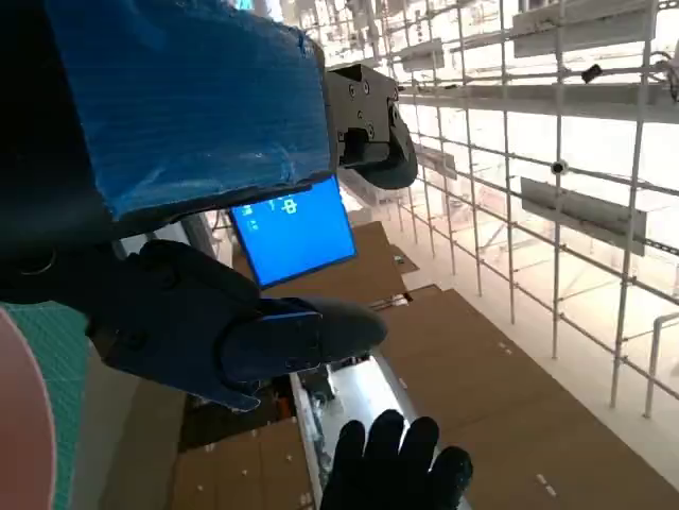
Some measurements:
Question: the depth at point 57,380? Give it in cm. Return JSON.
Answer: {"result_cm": 44.6}

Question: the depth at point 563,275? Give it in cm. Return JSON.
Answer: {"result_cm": 350.5}

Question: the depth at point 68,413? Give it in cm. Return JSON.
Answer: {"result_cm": 44.8}

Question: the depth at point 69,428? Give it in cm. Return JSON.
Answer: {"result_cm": 44.2}

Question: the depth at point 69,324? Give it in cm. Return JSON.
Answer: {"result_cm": 50.0}

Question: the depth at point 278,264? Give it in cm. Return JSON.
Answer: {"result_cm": 137.1}

